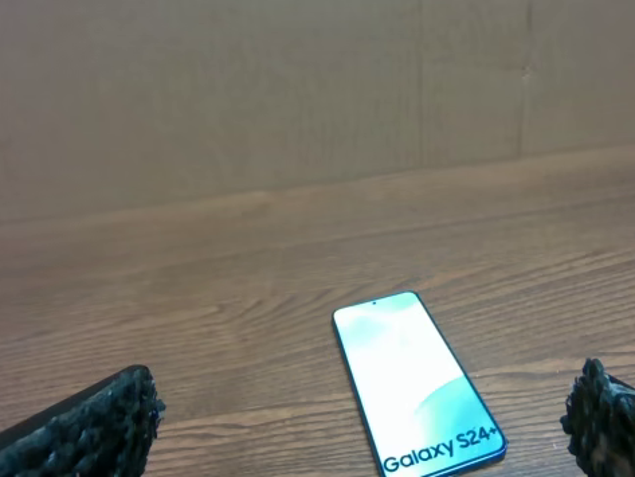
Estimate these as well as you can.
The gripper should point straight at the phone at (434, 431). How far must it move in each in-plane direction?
Right by 0.038 meters, down by 0.146 meters
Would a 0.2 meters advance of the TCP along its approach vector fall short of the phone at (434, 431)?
No
